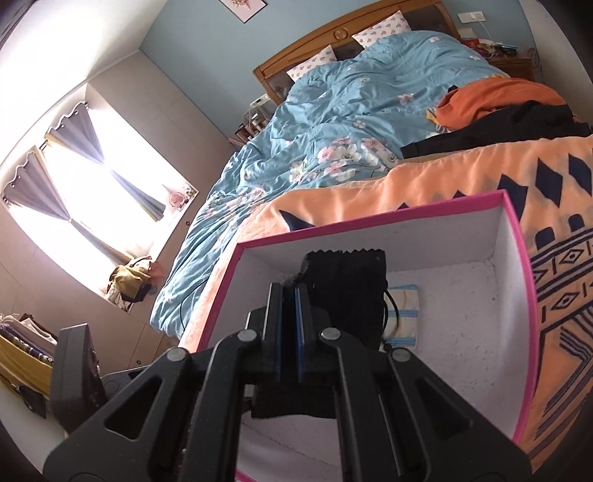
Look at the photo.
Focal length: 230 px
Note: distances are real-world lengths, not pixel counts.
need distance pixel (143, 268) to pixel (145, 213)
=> about 65 centimeters
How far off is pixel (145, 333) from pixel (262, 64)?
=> about 266 centimeters
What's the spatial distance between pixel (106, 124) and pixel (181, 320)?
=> about 225 centimeters
